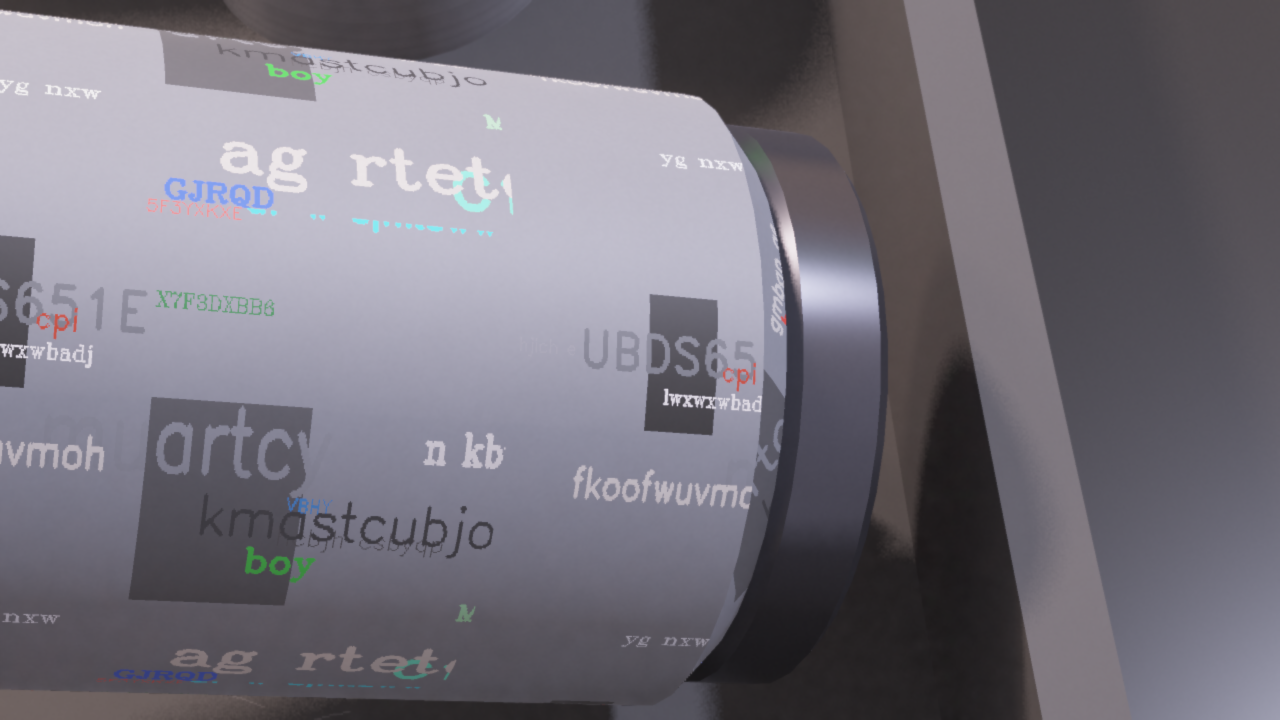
Give me the depth of the jar located at 416,378.
Answer:
~24.7 cm.
the depth at the surface at 262,536?
Answer:
~24.6 cm.
How far into the scene is the surface at 985,167, counting from the camera?
Answer:
~32.6 cm.
